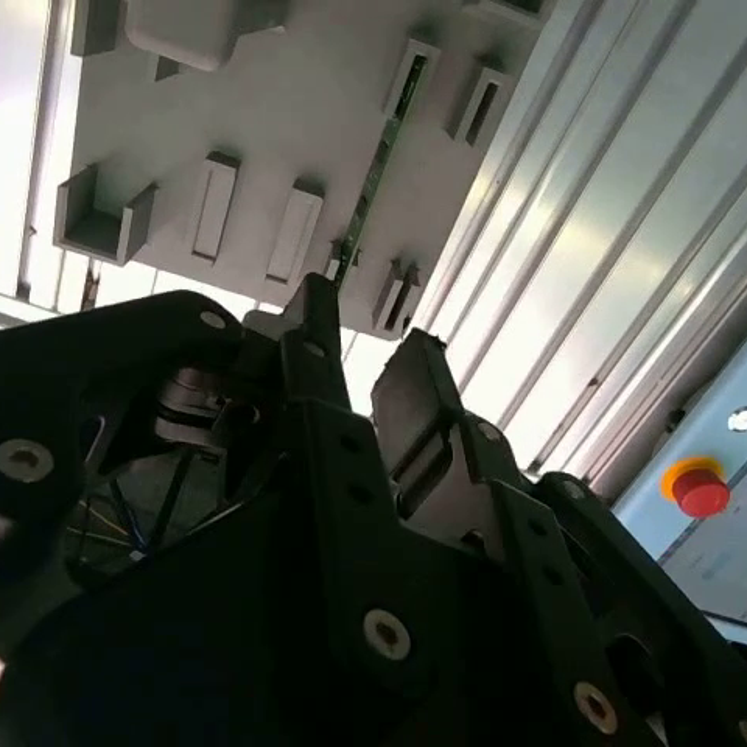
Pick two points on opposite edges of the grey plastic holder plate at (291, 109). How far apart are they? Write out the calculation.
Actual size ≈ 20.5 cm
Edges: (83, 65), (470, 183)
Size in the image = √((470 − 83)² + (183 − 65)²) = 405 px
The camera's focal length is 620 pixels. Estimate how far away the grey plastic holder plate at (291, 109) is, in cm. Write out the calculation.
Distance from the camera = focal length × actual size / size in the image = 620 × 20.5 / 405 = 31.4 cm
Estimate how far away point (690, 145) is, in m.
0.318
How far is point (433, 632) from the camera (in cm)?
6.6
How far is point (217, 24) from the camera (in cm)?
17.2
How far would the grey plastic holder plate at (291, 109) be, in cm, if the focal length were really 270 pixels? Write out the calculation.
Distance from the camera = focal length × actual size / size in the image = 270 × 20.5 / 405 = 13.7 cm
